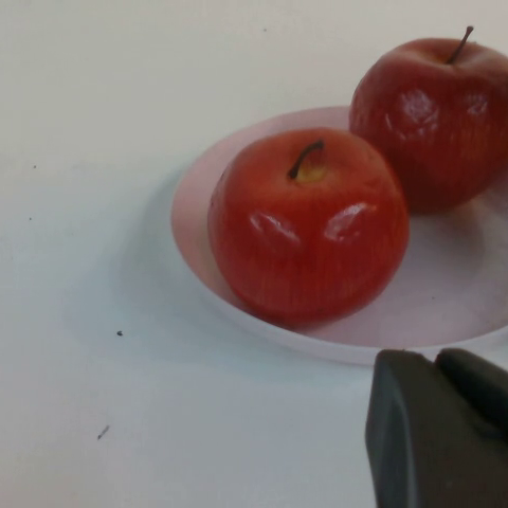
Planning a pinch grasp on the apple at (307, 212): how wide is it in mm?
75
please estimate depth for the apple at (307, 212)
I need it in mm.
226
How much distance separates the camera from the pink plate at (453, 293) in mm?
286
